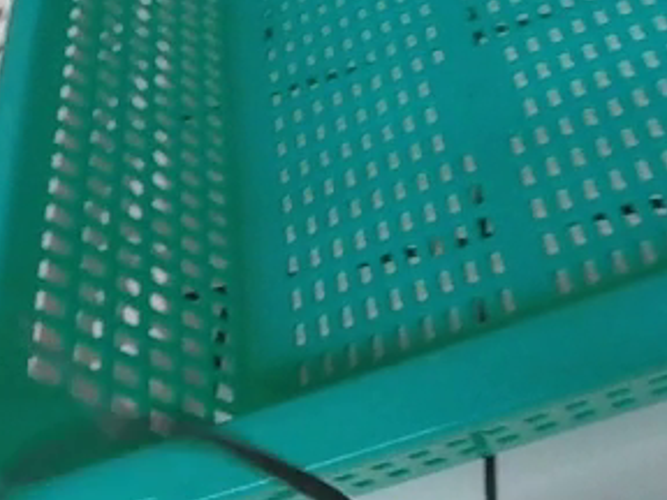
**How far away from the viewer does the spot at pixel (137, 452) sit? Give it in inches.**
7.2 in.

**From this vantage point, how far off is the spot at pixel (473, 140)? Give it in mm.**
329 mm.

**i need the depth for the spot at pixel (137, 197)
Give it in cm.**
30.4 cm.

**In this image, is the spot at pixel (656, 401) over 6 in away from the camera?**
Yes.

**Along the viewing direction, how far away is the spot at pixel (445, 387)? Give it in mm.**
163 mm.

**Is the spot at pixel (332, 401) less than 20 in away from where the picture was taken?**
Yes.

